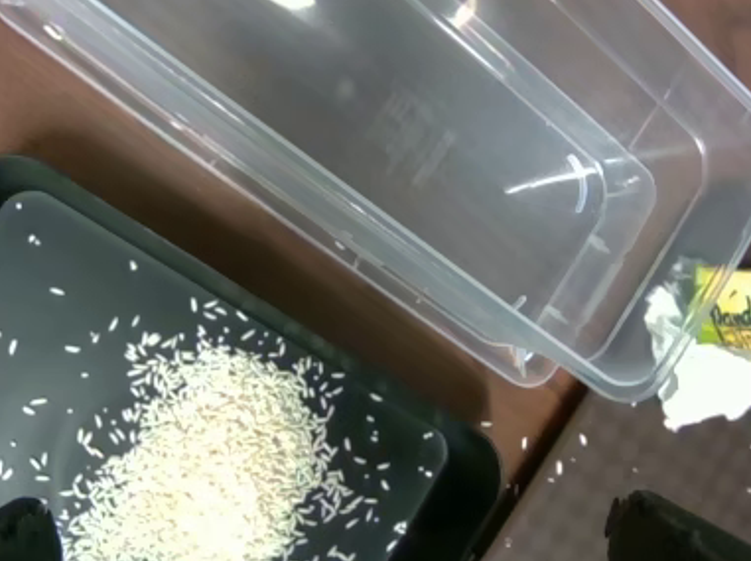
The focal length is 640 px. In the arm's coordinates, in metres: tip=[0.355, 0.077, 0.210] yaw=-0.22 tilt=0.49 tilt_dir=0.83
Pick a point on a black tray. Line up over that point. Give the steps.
Black tray: pixel (18, 231)
Where the gripper would land: (208, 360)
Error right in the picture ≈ -0.082 m
Error up in the picture ≈ 0.059 m
Picture right, in the arm's axes = (cos(yaw), sin(yaw)) = (cos(-0.22), sin(-0.22)) = (0.976, -0.218)
Picture up, in the arm's axes = (-sin(yaw), cos(yaw)) = (0.218, 0.976)
Move = error right * picture right + error up * picture up = -0.082 * (0.976, -0.218) + 0.059 * (0.218, 0.976) = (-0.067, 0.075) m
New position = tip + move = (0.355, 0.077) + (-0.067, 0.075) = (0.288, 0.152) m
Distance to move = sqrt((-0.067)^2 + 0.075^2) = 0.101 m
Lined up before moving (within 0.02 m)? 0.101 >= 0.02, so no
